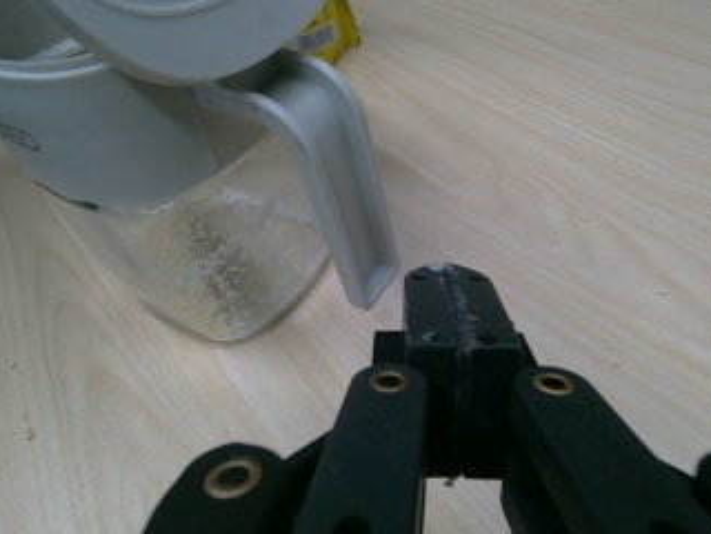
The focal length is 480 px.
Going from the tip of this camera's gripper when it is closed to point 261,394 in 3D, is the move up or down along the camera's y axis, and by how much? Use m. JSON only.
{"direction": "down", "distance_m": 0.036}

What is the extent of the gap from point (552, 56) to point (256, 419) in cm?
26.3

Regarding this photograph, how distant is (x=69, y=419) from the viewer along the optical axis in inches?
6.63

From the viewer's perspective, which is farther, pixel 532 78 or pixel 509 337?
pixel 532 78

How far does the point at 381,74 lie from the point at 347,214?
0.193 metres

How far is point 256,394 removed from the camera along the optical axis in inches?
6.44

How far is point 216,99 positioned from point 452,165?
0.139m

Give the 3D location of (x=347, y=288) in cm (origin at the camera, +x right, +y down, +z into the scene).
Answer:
(-0.2, 0.6, 14.2)

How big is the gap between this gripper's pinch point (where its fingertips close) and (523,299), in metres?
0.075

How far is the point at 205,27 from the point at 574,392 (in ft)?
0.299

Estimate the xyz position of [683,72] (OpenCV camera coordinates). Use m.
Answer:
(0.183, -0.109, 0.254)

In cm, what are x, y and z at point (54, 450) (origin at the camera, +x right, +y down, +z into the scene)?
(-9.6, 5.9, 16.2)

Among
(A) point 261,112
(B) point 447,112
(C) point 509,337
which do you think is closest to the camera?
(C) point 509,337

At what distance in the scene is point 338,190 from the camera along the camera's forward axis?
0.125m

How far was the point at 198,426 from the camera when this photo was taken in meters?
0.159

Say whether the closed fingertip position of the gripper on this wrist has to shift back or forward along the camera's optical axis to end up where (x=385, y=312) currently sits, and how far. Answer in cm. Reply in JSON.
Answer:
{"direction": "forward", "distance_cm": 6.6}

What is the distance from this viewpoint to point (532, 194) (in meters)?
0.207

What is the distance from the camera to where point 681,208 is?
189mm

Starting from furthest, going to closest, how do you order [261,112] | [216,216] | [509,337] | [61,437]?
[61,437] > [216,216] > [261,112] > [509,337]

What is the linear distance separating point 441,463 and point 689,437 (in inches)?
3.98

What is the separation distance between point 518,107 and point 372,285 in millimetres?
160

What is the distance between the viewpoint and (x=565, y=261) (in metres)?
0.181

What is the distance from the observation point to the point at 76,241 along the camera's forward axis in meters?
0.229

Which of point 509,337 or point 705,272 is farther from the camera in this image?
point 705,272

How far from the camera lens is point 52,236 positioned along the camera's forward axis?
0.765 ft

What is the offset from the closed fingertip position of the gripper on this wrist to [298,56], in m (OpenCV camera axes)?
(-0.032, -0.057, 0.006)

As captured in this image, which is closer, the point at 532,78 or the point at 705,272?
the point at 705,272
